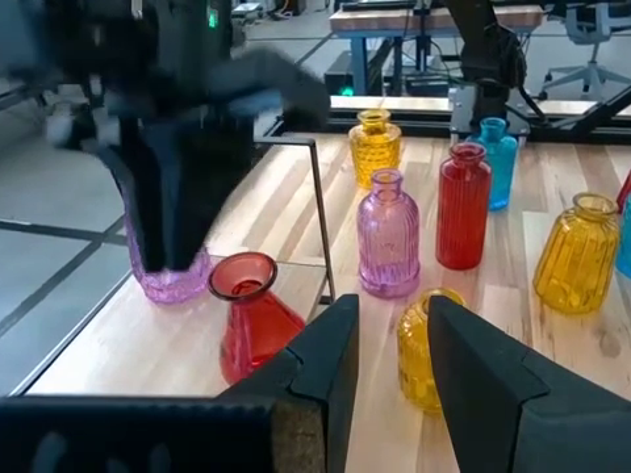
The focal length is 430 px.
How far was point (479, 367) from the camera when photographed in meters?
0.070

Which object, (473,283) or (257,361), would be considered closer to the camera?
(257,361)

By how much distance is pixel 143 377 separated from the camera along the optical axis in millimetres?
346

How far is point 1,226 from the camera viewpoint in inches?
93.01

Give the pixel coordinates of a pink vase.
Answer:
(168, 273)

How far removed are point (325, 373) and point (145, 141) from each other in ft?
0.647

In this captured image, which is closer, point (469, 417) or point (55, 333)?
point (469, 417)

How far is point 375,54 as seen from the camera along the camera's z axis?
2.008m

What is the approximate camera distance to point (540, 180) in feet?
1.864

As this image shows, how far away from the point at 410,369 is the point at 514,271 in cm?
19.9

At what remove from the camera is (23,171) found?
2.885 metres

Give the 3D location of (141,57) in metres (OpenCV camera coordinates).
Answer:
(-0.081, -0.084, 0.209)

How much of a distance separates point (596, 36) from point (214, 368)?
3270 mm

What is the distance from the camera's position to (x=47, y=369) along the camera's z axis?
36.6cm

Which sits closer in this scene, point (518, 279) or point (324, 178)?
point (518, 279)

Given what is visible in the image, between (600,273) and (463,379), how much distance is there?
0.355m

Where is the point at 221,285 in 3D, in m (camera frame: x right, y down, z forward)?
(-0.057, 0.031, 0.272)

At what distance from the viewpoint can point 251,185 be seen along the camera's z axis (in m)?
0.659
